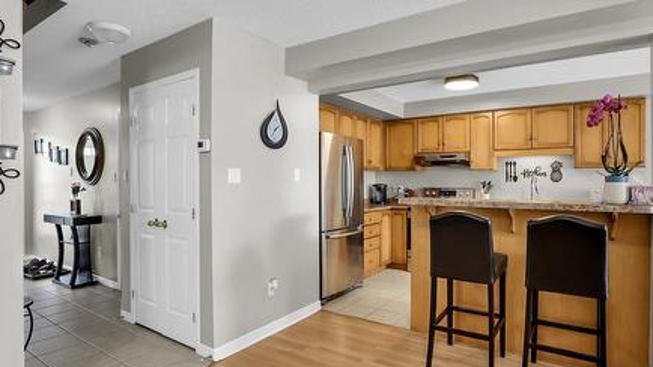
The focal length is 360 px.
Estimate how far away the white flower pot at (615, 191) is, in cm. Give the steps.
Edge pixels: (602, 193), (628, 193)
True size: about 16.3 cm
Size in the image = 628 - 602 = 26 px
Depth = focal length * true size / size in the image = 360 * 16.3 / 26 = 225.7 cm
